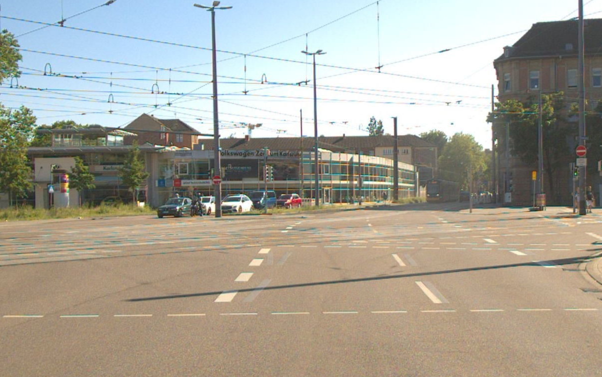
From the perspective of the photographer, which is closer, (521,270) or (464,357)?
(464,357)

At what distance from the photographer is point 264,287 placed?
14.1 m

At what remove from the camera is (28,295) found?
42.5 feet

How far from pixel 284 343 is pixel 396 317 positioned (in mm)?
2258

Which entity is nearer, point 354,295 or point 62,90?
point 354,295

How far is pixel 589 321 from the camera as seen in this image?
10.1 m

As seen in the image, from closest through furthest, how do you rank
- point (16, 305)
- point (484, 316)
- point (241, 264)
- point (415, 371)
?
point (415, 371) < point (484, 316) < point (16, 305) < point (241, 264)

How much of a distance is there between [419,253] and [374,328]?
455 inches

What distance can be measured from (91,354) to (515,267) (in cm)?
1162

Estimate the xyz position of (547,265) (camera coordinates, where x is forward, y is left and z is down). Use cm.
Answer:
(1793, -555, 165)

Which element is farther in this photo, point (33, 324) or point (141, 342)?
point (33, 324)

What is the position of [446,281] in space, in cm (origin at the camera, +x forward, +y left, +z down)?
(1487, -271, 165)

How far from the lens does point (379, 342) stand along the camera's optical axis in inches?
339

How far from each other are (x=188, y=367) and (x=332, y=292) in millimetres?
5997

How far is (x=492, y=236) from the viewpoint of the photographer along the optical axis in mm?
26858

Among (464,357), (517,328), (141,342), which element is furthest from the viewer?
(517,328)

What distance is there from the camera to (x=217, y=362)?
7558mm

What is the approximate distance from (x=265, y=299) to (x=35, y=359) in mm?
5019

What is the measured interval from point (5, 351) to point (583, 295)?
8993mm

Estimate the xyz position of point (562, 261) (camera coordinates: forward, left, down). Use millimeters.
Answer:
(18915, -6205, 1647)

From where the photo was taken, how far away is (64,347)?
8497 mm

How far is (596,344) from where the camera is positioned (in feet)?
27.5

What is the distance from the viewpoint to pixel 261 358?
778 centimetres
